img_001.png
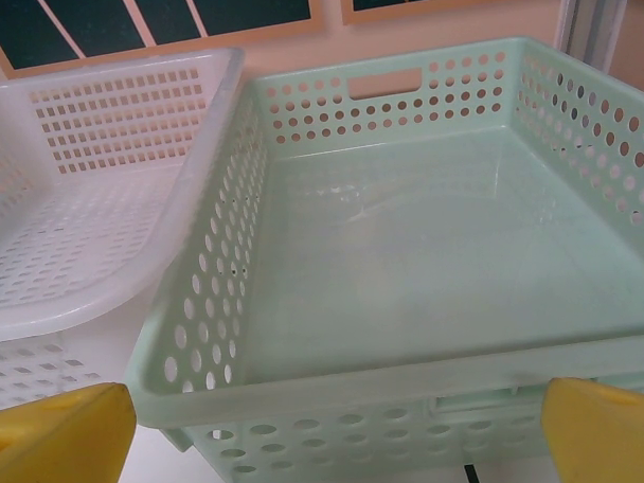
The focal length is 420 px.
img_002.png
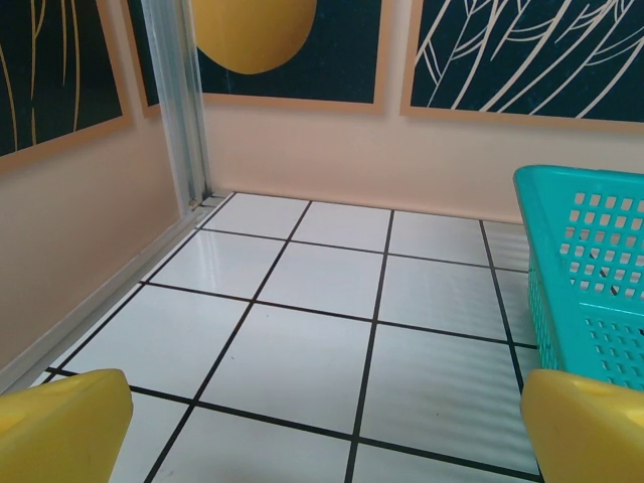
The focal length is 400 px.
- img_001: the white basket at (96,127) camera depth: 16.4 inches
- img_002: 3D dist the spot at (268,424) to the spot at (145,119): 14.8 inches
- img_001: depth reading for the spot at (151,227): 14.0 inches
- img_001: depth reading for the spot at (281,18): 16.4 inches
